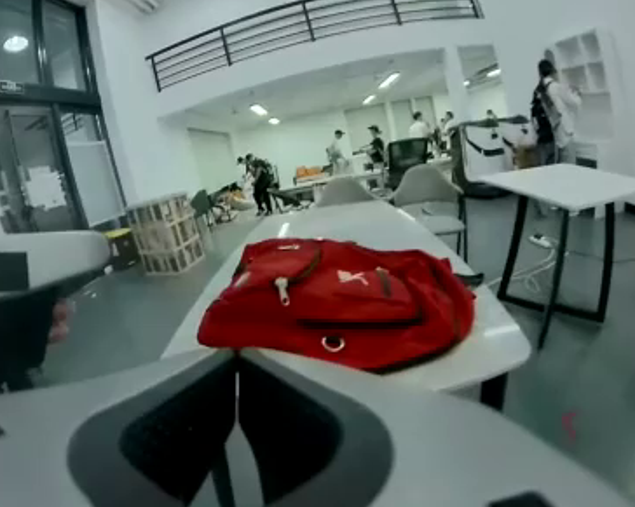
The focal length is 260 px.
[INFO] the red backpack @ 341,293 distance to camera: 446mm.
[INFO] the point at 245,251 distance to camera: 672mm.
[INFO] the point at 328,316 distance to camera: 422mm.
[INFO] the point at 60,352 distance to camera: 1405mm.
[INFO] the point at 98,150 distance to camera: 2790mm.
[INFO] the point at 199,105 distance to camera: 4002mm.
